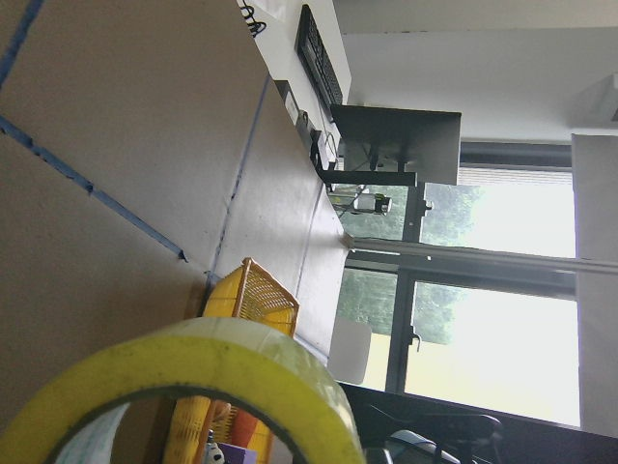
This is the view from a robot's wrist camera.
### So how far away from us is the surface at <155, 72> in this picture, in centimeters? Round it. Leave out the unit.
54

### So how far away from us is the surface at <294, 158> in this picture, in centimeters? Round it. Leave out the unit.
102

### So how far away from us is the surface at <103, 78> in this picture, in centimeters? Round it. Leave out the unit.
47

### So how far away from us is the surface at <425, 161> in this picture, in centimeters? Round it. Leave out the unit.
134

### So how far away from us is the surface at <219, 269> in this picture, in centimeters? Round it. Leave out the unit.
73

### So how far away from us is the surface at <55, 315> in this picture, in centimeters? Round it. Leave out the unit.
43

